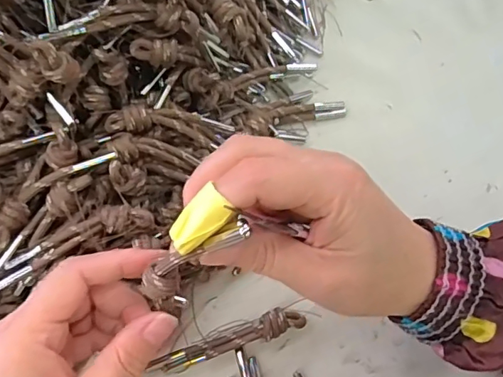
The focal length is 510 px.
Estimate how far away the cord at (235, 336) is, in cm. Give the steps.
Edge pixels: (148, 371), (300, 312)
Real size ≈ 9.4 cm
Size in pixels = √((300 − 148)² + (371 − 312)²) = 163 px
Distance = focal length × real size / size in pixels = 510 × 9.4 / 163 = 29.4 cm
